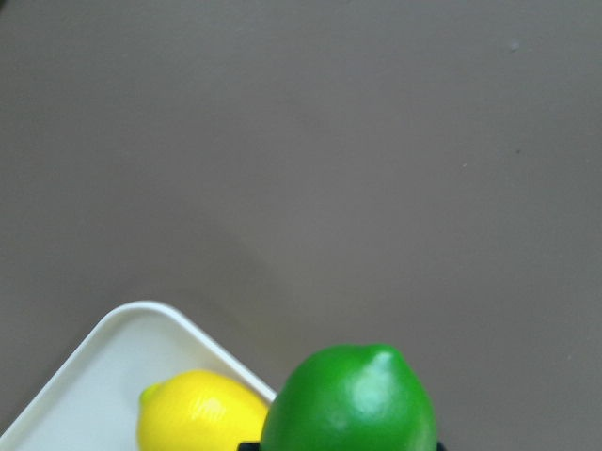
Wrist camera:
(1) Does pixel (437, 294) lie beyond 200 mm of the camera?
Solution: yes
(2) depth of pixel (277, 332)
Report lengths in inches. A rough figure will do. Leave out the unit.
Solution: 11
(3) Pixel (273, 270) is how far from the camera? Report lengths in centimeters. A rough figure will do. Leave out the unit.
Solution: 27
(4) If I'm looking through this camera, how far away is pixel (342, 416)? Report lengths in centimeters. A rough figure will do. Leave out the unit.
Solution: 12
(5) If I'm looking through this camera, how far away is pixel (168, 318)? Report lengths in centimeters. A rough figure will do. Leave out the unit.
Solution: 28
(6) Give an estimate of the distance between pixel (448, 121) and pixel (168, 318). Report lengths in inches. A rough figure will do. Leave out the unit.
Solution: 8
